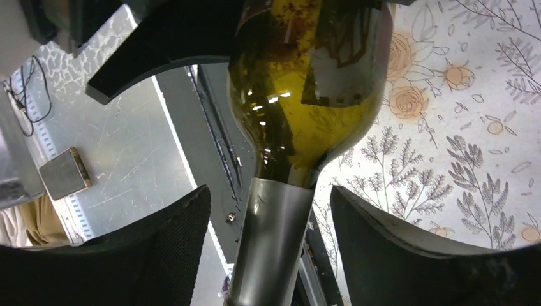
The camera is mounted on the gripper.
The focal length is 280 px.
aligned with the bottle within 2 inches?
no

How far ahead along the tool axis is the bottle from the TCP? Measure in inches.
0.6 inches

